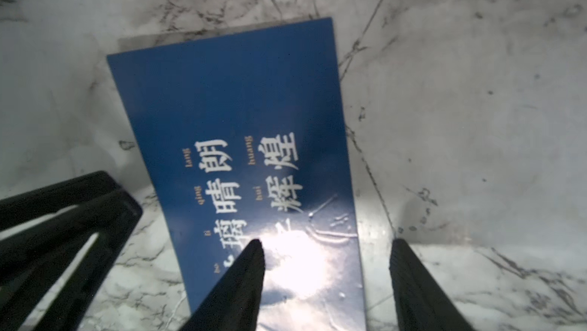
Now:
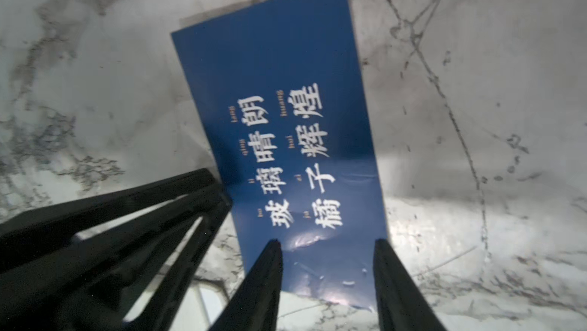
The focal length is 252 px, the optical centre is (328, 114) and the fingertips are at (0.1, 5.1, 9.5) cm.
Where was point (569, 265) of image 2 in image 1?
[474, 304]
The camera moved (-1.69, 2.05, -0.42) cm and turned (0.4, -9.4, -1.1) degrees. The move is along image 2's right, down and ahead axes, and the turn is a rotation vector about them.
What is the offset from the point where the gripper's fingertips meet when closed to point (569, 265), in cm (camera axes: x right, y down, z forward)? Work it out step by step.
Match in image 1: (474, 304)
Lens distortion: small
Without the rotation = (474, 304) rotated by (-0.4, 9.4, 1.1) degrees = (532, 333)
Shift in y = 333 - 265 = 68 px
Pixels from centre = 333 - 114 = 219 px
Depth = (focal length * move down - pixels from centre * move ahead) / shift = (252 * 2.05 - 219 * (-0.42)) / 68 = (516.6 - (-91.98)) / 68 = 608.58 / 68 = 8.9 cm
Right of the camera ~ 8.5 cm
Down from the camera ~ 5.0 cm
Offset = (right, down, depth) - fingertips = (8.5, 5.0, 8.9) - (0.1, 5.1, 9.5) = (8.4, -0.1, -0.6) cm
Is that point where the fingertips would close? no
